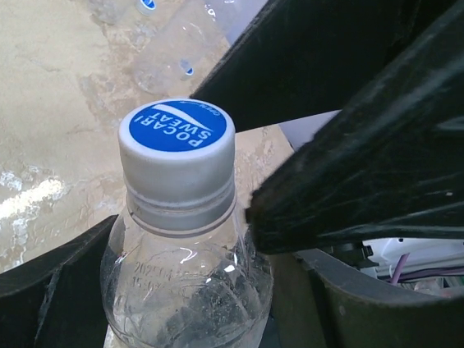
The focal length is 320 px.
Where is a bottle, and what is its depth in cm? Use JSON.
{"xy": [203, 20], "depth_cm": 36.9}
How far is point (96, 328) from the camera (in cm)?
10.9
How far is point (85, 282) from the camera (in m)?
0.099
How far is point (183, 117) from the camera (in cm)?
8.3
